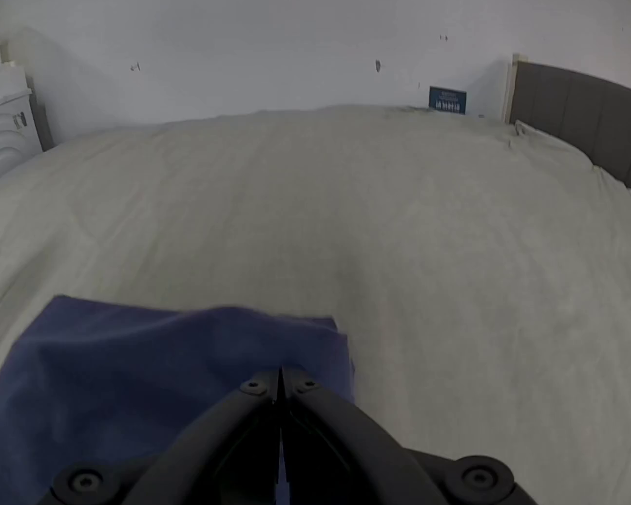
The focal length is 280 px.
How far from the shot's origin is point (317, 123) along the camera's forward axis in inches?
26.85

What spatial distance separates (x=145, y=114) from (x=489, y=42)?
1.515 metres

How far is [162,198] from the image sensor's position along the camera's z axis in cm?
33.5

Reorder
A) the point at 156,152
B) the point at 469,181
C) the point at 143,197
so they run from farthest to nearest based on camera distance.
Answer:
the point at 156,152
the point at 469,181
the point at 143,197

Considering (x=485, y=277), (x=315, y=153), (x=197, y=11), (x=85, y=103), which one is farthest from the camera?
(x=85, y=103)

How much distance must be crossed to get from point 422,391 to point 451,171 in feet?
1.254

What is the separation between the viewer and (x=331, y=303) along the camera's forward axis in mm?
209

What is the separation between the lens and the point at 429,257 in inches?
9.96

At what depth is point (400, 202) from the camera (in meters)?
0.332

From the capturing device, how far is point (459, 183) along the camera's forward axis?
38.6 cm

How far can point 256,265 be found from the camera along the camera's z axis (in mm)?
238

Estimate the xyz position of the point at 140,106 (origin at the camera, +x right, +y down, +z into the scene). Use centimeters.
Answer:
(-74.2, -63.5, 92.2)

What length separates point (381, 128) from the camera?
631 millimetres

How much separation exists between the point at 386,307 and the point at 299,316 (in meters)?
0.066

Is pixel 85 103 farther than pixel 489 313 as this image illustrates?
Yes

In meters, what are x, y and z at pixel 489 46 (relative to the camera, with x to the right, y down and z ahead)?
(0.766, -0.850, 0.806)

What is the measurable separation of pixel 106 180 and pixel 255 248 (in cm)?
37.6

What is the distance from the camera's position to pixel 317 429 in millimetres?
70

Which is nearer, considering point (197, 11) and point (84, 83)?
point (197, 11)

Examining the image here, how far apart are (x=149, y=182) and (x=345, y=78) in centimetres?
86.8

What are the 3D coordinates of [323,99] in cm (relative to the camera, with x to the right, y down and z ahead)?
(4.2, -59.1, 97.4)

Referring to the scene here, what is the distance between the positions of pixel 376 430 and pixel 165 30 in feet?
4.220

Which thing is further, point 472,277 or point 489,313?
point 472,277
